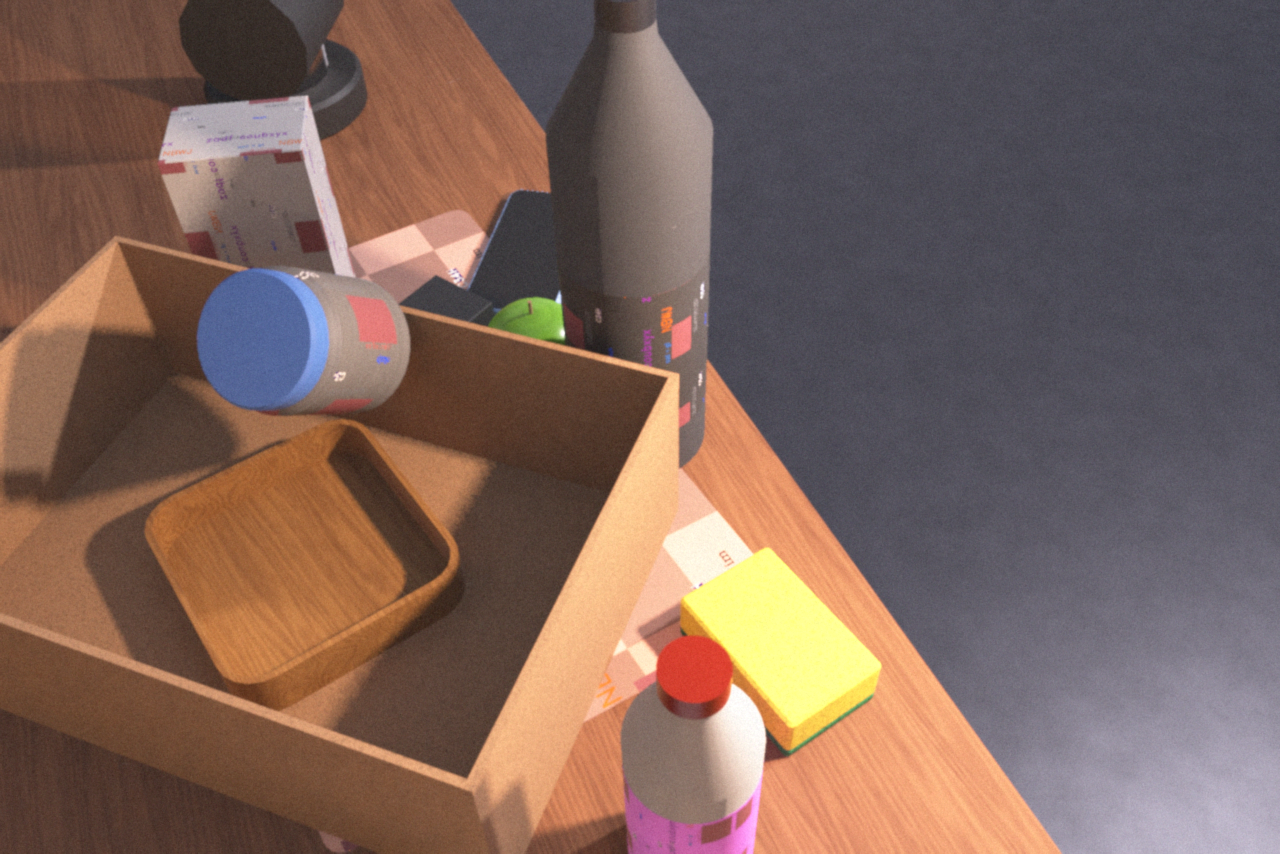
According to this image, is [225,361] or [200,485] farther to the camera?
[200,485]

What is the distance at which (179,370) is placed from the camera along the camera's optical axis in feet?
2.689

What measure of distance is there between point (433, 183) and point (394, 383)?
354 mm

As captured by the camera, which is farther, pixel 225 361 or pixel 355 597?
pixel 355 597

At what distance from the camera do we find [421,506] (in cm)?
69.5

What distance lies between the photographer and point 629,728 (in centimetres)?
48.6

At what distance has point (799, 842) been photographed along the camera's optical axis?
1.926 feet

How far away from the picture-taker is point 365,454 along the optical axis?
0.758 metres

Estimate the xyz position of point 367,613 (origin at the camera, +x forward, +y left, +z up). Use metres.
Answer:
(0.678, 0.159, -0.109)

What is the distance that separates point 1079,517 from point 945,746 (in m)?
1.214

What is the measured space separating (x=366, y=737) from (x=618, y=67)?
0.374 metres

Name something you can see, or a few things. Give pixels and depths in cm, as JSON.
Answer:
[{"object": "sponge", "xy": [782, 649], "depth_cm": 62.3}, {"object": "tray", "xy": [305, 562], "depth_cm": 70.4}]

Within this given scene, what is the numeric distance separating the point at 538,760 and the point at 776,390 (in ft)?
4.596

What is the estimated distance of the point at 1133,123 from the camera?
7.955ft

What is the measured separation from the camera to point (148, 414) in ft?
2.611

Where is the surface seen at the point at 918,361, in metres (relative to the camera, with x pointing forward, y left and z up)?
(1.961, -0.470, 0.111)

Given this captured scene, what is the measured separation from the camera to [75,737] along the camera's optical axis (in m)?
0.636

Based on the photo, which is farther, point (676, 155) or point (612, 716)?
point (612, 716)
